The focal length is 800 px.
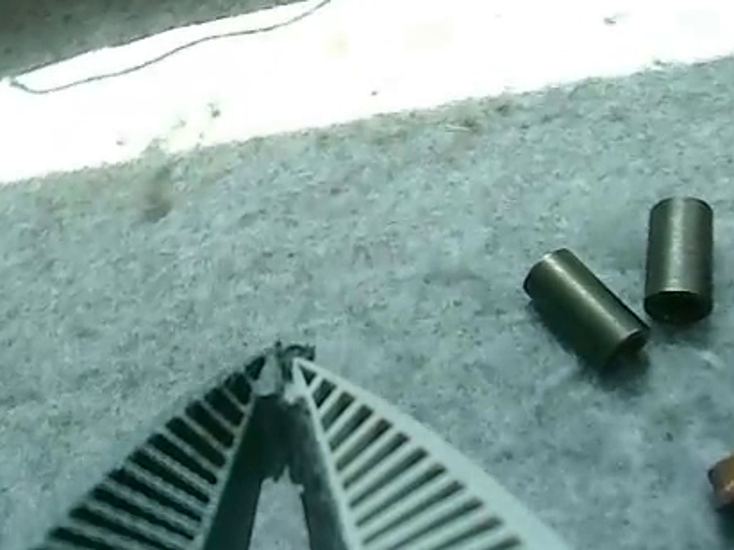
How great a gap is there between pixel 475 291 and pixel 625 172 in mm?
67

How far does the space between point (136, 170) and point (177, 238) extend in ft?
0.14

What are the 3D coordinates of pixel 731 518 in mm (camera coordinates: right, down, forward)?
(88, 59, 203)

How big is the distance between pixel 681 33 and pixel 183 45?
0.20 m

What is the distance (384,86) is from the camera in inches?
12.30

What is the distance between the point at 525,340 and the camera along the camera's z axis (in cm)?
23.9

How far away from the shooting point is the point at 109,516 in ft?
0.30

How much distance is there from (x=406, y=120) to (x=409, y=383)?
4.30 inches

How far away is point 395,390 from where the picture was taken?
0.24 meters

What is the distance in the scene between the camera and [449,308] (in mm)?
249

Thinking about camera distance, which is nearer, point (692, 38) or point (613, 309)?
point (613, 309)

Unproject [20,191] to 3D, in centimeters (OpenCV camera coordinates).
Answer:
(-13.7, -3.3, 31.3)

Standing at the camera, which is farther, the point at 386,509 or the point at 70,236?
the point at 70,236

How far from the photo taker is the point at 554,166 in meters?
0.28

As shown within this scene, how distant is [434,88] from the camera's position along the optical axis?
30.7 centimetres

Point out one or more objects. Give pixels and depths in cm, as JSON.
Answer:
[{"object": "sleeves", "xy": [588, 306], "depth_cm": 22.5}]

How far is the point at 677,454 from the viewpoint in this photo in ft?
0.70

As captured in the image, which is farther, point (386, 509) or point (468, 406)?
point (468, 406)
